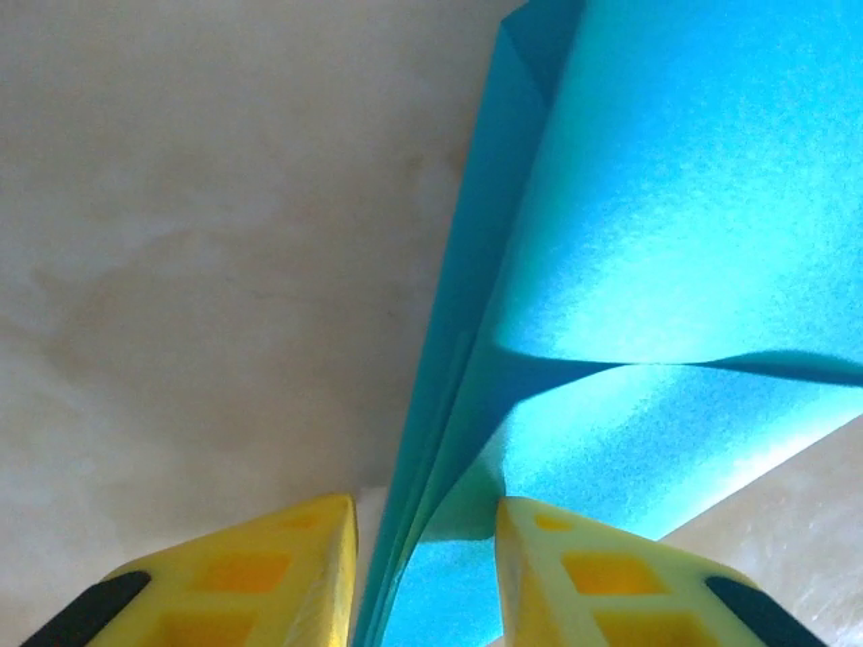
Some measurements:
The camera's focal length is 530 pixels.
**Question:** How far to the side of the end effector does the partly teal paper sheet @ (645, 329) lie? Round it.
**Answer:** Taken left-right from the claw, the partly teal paper sheet @ (645, 329) is located 4 cm right.

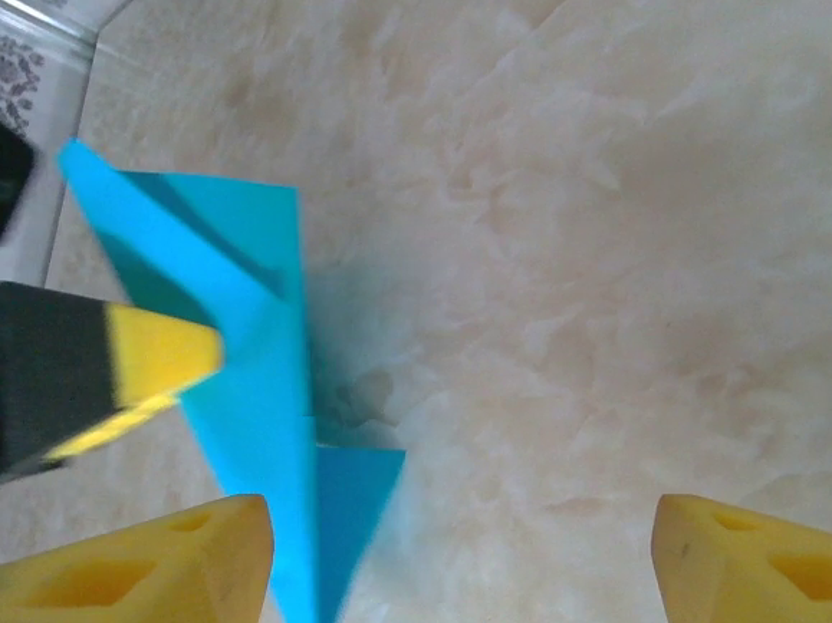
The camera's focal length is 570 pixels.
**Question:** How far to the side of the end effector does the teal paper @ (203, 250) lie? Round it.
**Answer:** Taken left-right from the claw, the teal paper @ (203, 250) is located 10 cm left.

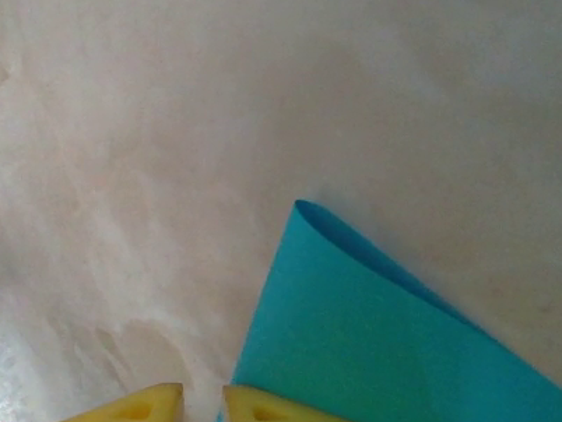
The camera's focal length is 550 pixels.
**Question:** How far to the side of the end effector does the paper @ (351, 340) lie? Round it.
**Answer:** Taken left-right from the claw, the paper @ (351, 340) is located 2 cm right.

